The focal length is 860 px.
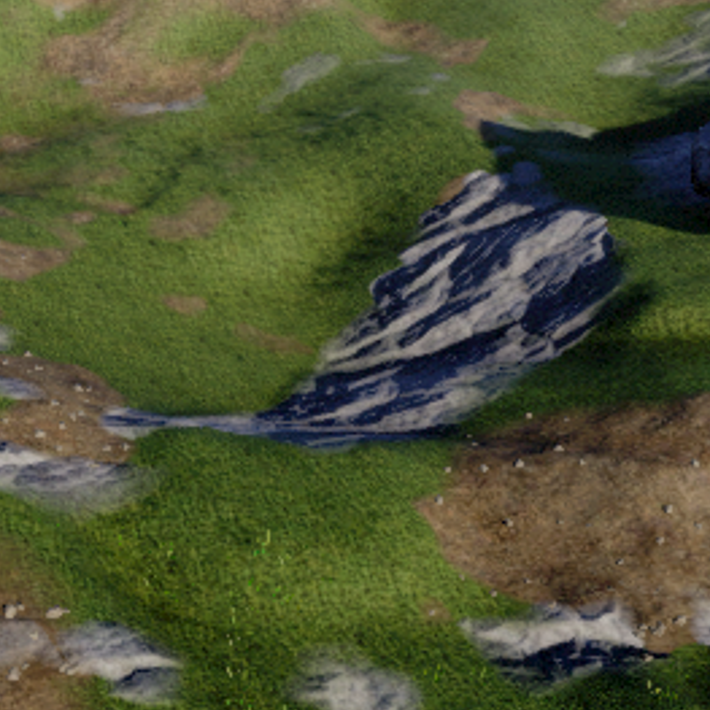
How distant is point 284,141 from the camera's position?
4768cm

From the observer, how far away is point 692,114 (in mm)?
50794

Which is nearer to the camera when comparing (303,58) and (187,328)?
(187,328)

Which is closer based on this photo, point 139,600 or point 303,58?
point 139,600

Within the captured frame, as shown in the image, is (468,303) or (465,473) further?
(468,303)

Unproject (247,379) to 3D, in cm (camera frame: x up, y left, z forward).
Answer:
(-106, 423, 3292)

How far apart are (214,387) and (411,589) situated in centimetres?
1313

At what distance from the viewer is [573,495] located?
25.0 metres

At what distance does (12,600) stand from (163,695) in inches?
152

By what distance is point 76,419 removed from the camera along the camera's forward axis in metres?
24.1

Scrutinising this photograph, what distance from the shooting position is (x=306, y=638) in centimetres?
1919

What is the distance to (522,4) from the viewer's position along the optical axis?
5911 centimetres

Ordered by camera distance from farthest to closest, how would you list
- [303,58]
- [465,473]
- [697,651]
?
[303,58], [465,473], [697,651]

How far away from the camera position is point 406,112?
155 feet

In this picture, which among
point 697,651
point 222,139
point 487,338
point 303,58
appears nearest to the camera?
point 697,651

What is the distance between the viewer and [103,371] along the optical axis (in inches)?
1149

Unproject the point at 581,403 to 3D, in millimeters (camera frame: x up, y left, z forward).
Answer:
(-1797, -6858, 28915)

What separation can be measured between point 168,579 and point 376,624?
5.09 metres

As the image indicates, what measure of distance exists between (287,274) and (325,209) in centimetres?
501

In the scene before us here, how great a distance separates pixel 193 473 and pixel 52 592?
619 centimetres

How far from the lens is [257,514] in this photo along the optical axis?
71.3 feet

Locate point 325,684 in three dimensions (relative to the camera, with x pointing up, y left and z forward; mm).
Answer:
(-7219, 645, 18105)

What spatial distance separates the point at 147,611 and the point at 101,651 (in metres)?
2.51
